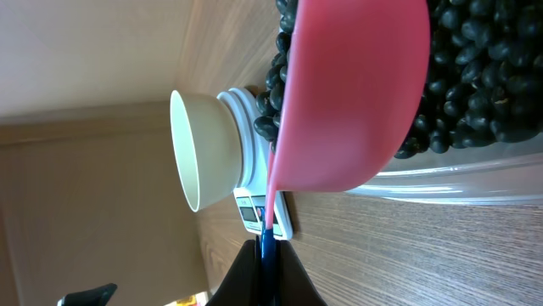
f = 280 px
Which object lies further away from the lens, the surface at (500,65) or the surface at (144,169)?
surface at (144,169)
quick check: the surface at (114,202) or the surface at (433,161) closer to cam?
surface at (433,161)
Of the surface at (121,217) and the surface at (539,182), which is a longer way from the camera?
surface at (121,217)
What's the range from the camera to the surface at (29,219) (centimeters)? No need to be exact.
90
